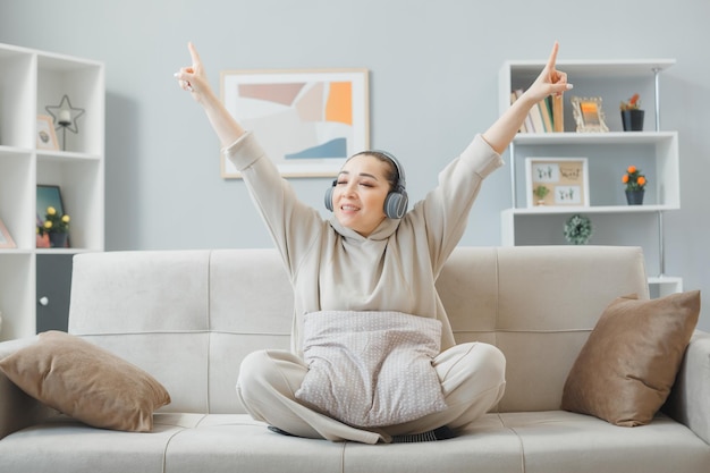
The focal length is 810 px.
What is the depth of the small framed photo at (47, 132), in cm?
378.3
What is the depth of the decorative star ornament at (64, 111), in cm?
393.0
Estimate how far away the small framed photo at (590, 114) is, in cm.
380.1
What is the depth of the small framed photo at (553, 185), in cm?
385.2
